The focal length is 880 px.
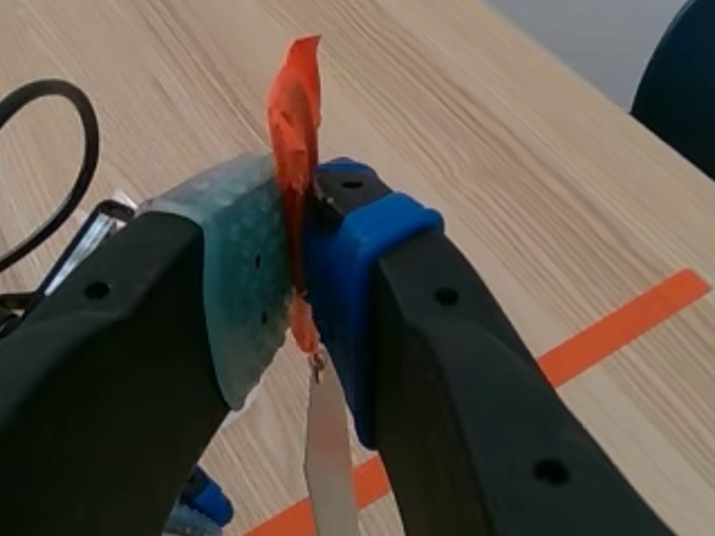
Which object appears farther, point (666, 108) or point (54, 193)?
point (666, 108)

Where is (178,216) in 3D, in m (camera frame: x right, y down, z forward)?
(-0.021, -0.006, 0.103)

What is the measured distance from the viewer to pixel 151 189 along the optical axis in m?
0.583

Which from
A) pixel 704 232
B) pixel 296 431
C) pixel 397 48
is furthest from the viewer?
pixel 397 48

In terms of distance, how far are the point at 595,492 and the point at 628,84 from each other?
1242 millimetres

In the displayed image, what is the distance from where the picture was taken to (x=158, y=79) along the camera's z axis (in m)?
0.653

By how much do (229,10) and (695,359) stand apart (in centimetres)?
44.9

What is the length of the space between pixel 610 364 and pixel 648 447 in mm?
50

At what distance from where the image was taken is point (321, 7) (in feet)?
2.284

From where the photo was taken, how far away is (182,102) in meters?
0.635

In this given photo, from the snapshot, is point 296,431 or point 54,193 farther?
point 54,193

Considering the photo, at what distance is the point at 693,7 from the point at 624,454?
1.136ft

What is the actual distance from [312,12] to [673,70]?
28.5cm

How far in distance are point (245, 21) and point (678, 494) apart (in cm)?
47.1

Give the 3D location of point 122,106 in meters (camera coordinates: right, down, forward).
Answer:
(-0.172, -0.118, 0.637)

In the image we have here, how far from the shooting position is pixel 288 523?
0.438 metres

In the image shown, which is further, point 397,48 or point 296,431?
point 397,48

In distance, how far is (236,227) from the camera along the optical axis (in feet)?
0.361

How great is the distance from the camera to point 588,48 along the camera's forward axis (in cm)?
120.0

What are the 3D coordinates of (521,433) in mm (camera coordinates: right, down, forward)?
(13, 13, 72)

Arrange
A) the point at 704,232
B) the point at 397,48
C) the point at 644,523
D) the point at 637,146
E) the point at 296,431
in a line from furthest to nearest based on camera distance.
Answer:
the point at 397,48
the point at 637,146
the point at 704,232
the point at 296,431
the point at 644,523

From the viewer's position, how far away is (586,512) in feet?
0.212

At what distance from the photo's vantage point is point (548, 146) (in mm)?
581
